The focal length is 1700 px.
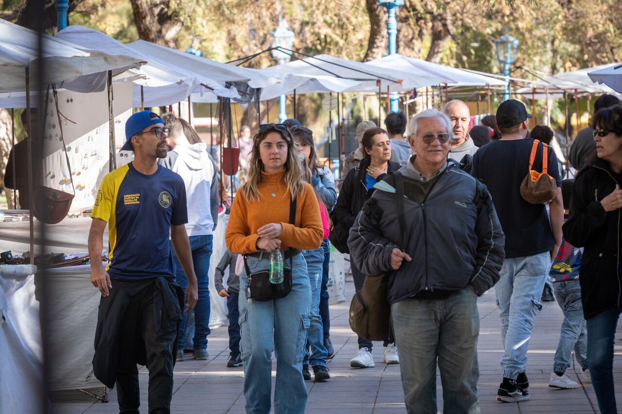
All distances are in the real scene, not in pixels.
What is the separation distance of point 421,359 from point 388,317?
392mm

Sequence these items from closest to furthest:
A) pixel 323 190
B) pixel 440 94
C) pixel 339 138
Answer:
pixel 323 190
pixel 339 138
pixel 440 94

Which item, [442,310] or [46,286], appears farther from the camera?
[442,310]

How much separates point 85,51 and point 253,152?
7.63 feet

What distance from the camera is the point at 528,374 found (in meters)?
12.9

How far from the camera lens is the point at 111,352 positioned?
9.69 meters

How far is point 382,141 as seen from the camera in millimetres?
12830

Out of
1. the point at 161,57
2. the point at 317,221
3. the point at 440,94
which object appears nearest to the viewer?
the point at 317,221

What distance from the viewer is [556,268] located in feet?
39.8

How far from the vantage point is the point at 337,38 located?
48.1 m

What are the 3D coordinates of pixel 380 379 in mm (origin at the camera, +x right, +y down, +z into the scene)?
(529, 1320, 13008)

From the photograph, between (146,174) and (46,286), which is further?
(146,174)

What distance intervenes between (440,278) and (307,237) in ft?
6.16

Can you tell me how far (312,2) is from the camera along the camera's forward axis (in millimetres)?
46011

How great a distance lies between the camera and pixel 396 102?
33.8m

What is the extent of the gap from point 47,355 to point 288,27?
46.7 meters

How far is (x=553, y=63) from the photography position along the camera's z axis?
5778cm

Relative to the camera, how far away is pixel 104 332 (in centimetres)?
979

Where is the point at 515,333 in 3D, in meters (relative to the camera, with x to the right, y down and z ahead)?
(1.32, 0.81, 11.00)

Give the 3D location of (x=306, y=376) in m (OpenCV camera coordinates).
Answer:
(-0.03, 1.31, 13.19)

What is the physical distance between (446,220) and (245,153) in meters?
33.1

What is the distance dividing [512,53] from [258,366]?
42078 mm

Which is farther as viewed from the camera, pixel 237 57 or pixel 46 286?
pixel 237 57
